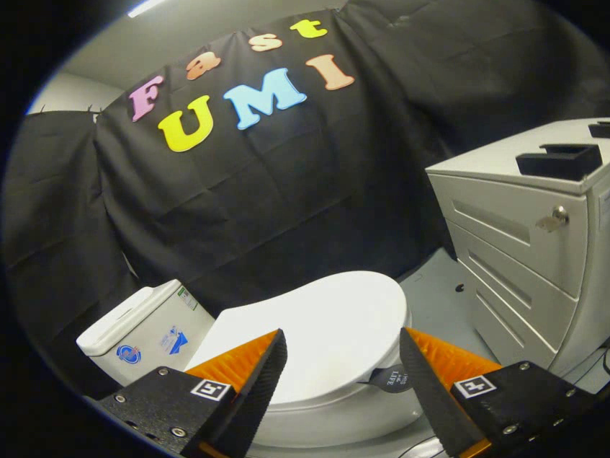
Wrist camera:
closest to cam between the point at column 345, row 313 and the point at column 261, row 125?
Answer: the point at column 345, row 313
Camera-to-black cloth wall at pixel column 283, row 188 range? I need it in centimetres.
Answer: 104.9 cm
What is the distance between the camera and the point at column 323, row 212? I need it in centimetres.
Answer: 107.4 cm
distance from camera to the point at column 513, row 291? I need it in centimetres.
Answer: 25.0 cm
Distance from camera to the point at column 147, row 278: does it exceed 150 cm?
Answer: no
